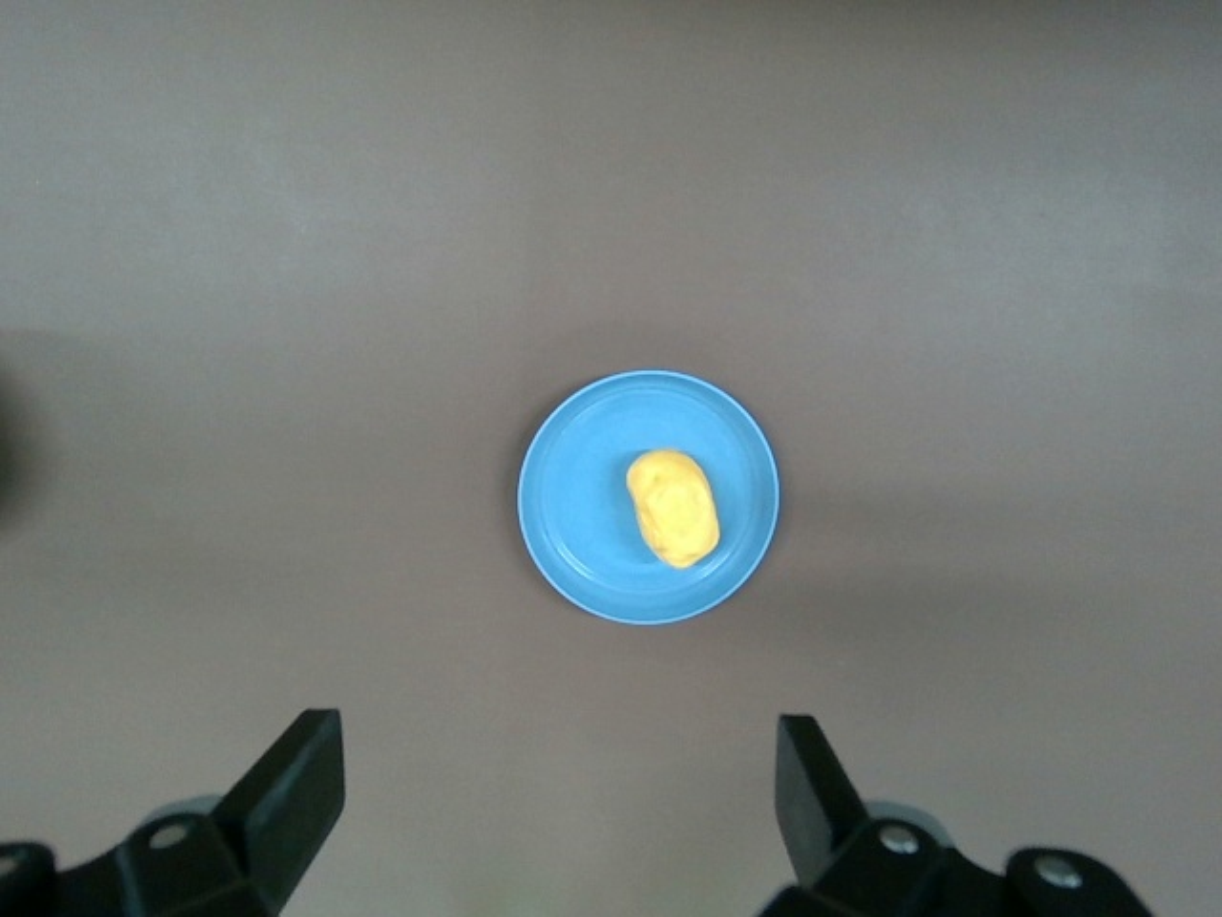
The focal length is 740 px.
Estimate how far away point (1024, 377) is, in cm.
57.6
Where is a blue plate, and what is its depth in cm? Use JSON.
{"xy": [587, 545], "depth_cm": 58.1}
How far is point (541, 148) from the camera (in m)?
0.534
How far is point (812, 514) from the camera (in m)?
0.591
